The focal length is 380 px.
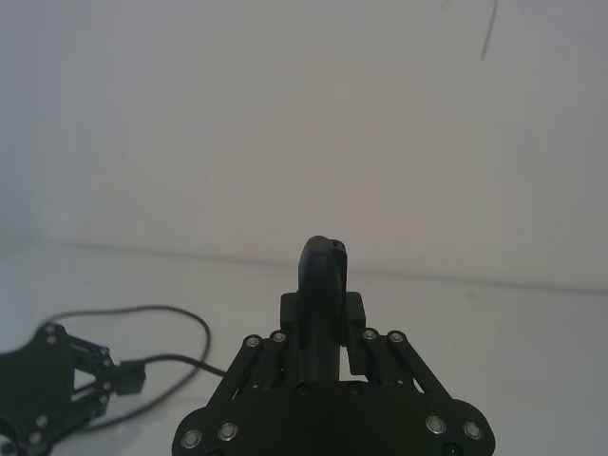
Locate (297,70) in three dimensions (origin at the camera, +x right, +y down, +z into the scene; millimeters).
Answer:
(-9, -224, 535)

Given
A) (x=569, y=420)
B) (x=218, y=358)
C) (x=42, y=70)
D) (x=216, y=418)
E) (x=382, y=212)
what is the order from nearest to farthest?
(x=216, y=418), (x=569, y=420), (x=218, y=358), (x=382, y=212), (x=42, y=70)

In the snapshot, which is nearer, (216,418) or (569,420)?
(216,418)

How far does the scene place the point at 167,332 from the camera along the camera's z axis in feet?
1.63

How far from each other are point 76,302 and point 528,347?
631 mm

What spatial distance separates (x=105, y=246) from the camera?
0.76 m

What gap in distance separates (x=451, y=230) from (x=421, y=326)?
0.536 feet

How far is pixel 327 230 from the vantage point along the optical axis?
0.61 meters

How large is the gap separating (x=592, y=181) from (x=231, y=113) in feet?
1.69

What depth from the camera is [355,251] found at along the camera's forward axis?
0.61m

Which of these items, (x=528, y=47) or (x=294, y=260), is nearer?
(x=528, y=47)

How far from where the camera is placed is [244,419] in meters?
0.10

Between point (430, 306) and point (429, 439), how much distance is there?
0.45 meters

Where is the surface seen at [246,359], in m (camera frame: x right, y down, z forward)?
(-0.021, 0.048, 0.137)

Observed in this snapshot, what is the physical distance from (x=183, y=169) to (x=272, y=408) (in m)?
0.59

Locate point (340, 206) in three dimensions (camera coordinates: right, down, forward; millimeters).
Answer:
(57, -33, 593)

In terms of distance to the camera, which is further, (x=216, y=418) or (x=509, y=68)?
(x=509, y=68)

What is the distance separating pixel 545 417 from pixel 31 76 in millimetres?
892

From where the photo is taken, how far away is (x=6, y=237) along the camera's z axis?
834 mm

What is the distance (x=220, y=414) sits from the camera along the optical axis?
10.3cm

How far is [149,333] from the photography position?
19.56 inches

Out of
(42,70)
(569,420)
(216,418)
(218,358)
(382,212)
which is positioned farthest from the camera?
(42,70)

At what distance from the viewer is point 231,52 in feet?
1.80
